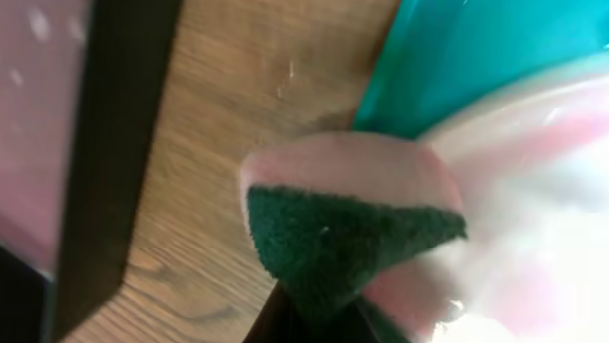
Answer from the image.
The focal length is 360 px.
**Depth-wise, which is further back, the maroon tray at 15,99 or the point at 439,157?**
The maroon tray at 15,99 is the farther one.

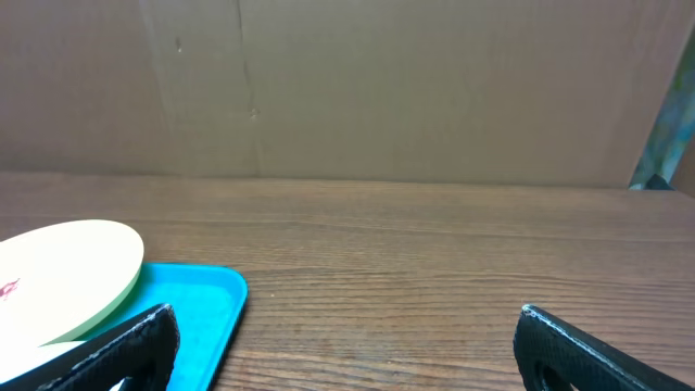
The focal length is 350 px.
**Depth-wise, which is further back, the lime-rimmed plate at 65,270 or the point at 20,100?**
The point at 20,100 is the farther one.

